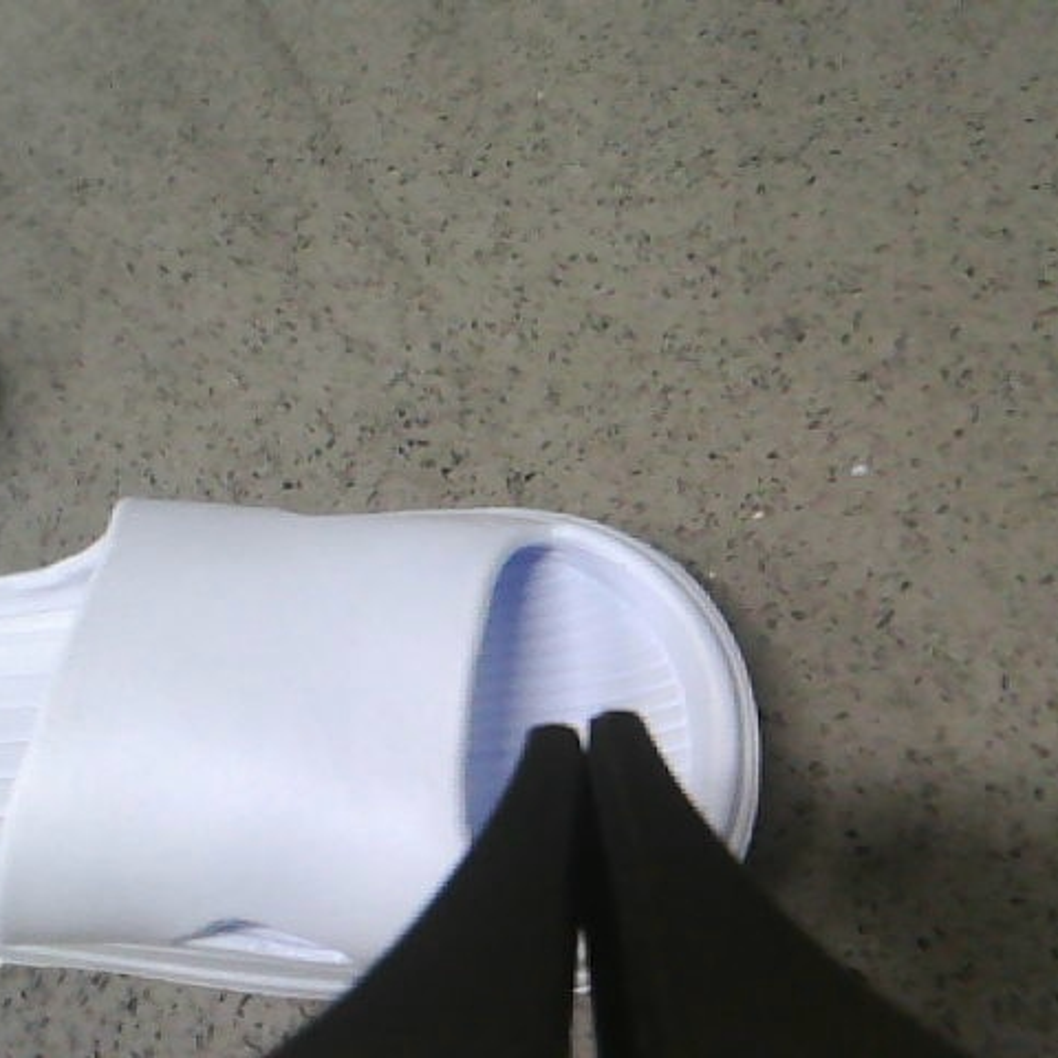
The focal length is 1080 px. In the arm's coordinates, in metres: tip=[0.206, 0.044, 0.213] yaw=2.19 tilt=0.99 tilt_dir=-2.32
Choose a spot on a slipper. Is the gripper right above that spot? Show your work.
Slipper: at (199, 750)
Spot straight below the gripper: (759, 974)
Gap right in the image ≈ -0.084 m
Gap up in the image ≈ 0.034 m
Image right, in the arm's axes = (cos(yaw), sin(yaw)) = (cos(2.19), sin(2.19)) = (-0.580, 0.814)
Image up, in the arm's axes = (-sin(yaw), cos(yaw)) = (-0.814, -0.580)
Move = gap right * image right + gap up * image up = -0.084 * (-0.580, 0.814) + 0.034 * (-0.814, -0.580) = (0.021, -0.088) m
Target = tip + move = (0.206, 0.044) + (0.021, -0.088) = (0.227, -0.044) m
Distance to move = sqrt(0.021^2 + (-0.088)^2) = 0.090 m
Lined up (within 0.02 m)? 0.090 >= 0.02, so no
